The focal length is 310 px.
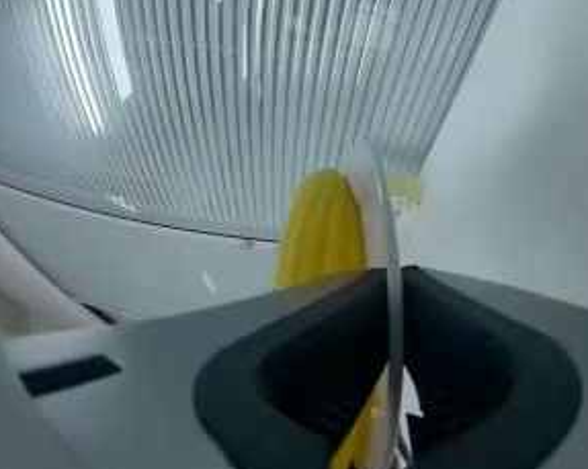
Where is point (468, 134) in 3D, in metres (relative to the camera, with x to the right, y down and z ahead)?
(0.253, -0.136, 0.389)

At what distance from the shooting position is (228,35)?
41.6 cm

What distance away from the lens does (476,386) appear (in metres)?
0.076

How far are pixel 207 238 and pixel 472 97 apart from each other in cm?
76.9

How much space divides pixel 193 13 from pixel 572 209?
0.545m

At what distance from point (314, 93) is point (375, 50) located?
0.134m

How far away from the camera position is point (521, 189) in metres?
0.279

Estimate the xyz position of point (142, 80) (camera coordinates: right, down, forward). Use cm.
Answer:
(-28.7, -24.8, 51.3)

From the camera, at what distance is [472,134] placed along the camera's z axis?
378 mm

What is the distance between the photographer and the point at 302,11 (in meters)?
0.365

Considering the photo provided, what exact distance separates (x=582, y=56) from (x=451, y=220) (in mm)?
321

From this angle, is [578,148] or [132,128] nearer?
[578,148]

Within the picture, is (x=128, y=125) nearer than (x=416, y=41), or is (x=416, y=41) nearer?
(x=416, y=41)

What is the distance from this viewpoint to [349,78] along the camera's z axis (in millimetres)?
452

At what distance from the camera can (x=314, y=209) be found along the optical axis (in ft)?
0.468

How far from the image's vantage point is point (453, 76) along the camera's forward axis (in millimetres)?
410

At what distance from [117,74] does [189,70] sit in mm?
149

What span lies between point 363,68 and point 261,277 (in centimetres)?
80.9

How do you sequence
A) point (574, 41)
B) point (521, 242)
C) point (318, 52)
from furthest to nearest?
point (318, 52), point (521, 242), point (574, 41)

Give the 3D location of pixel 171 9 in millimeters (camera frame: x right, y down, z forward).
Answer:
(-208, -311, 389)

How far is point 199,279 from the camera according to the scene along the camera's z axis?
118.9cm

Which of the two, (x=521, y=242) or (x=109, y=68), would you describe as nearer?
(x=521, y=242)

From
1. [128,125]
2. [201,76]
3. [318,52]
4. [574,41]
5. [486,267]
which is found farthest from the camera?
[128,125]
